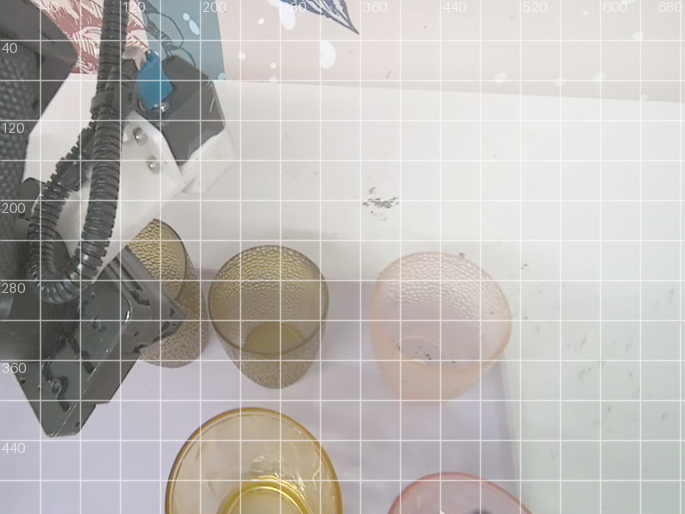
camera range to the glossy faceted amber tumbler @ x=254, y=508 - 0.327m.
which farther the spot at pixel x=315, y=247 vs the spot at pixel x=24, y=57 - The spot at pixel x=315, y=247.
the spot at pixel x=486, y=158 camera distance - 0.501m.
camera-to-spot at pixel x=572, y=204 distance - 0.474m.
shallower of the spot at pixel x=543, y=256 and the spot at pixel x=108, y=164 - The spot at pixel x=108, y=164.
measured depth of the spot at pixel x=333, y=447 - 0.355m.
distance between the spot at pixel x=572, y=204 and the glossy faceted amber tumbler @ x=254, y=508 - 0.327m.
